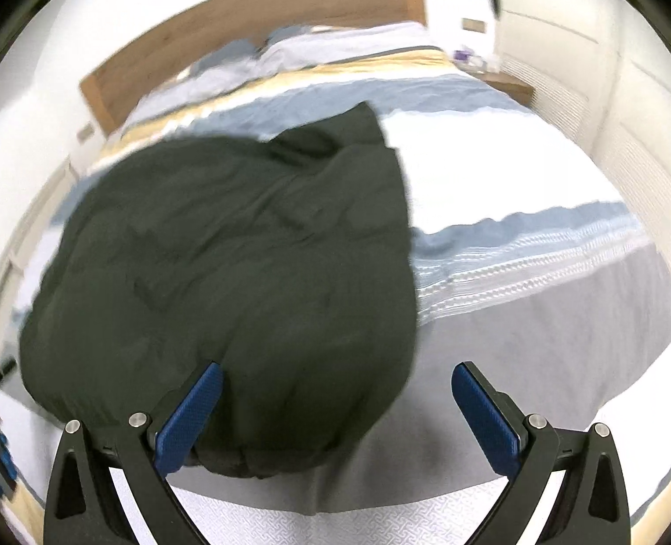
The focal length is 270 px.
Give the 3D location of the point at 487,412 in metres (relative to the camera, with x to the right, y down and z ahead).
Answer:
(0.051, 0.046, 0.071)

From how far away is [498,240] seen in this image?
0.861ft

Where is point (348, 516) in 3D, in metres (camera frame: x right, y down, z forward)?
(0.010, 0.179, 0.138)

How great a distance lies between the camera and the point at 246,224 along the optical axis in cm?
18.5

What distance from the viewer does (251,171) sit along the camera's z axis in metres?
0.23

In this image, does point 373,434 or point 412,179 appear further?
point 412,179

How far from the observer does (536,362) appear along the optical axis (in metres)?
0.18

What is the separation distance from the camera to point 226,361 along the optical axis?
0.397ft

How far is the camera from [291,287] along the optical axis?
14.4cm

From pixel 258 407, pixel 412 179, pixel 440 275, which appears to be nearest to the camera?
pixel 258 407

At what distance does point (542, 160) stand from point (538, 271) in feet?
0.88

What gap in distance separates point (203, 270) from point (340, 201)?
0.10 metres

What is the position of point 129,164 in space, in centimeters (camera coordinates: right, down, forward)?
(-22.3, -12.1, 21.4)

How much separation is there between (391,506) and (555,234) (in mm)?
340

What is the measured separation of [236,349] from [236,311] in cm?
2.1

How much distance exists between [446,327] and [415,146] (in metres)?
0.29

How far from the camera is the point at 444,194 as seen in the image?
0.31m

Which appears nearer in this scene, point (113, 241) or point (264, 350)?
point (264, 350)

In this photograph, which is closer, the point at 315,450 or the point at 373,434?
the point at 315,450

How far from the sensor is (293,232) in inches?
7.03

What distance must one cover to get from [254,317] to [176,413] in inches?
2.78

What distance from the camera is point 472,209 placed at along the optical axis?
29.0 centimetres

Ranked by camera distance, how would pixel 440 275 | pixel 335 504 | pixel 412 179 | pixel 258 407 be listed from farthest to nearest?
pixel 412 179 → pixel 440 275 → pixel 335 504 → pixel 258 407
